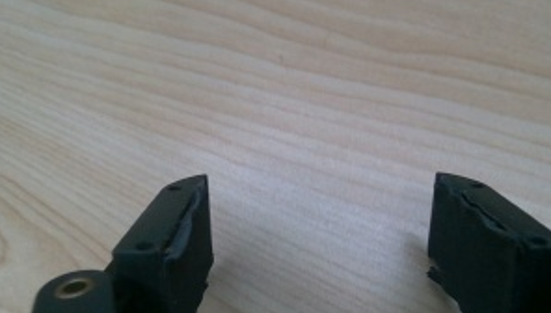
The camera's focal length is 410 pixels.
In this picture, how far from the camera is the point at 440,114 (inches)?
5.1 inches

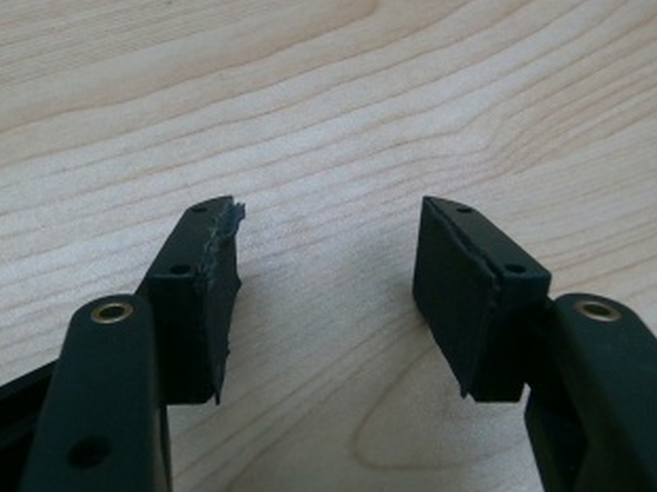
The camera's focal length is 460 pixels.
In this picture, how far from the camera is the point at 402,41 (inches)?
5.8 inches

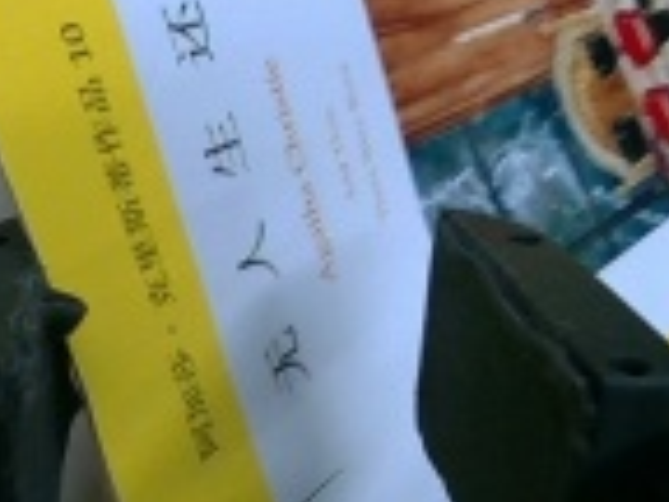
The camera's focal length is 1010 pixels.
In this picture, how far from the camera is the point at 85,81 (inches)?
4.4 inches

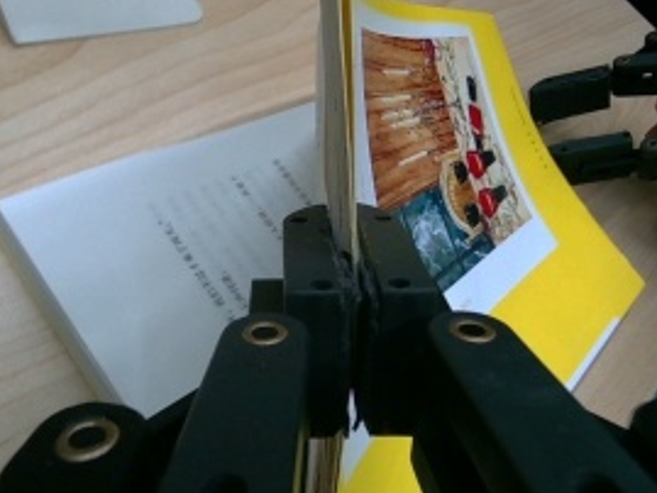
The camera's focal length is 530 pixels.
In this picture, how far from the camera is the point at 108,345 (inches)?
5.7 inches

